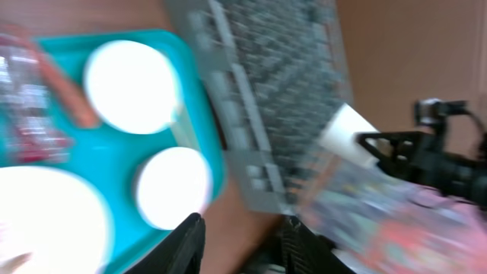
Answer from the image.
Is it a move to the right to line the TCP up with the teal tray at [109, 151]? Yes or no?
No.
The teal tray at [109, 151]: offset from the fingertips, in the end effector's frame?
Left by 18.3 cm, down by 9.2 cm and forward by 22.0 cm.
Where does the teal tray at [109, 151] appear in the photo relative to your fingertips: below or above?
Above.
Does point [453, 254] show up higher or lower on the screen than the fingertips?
Lower.
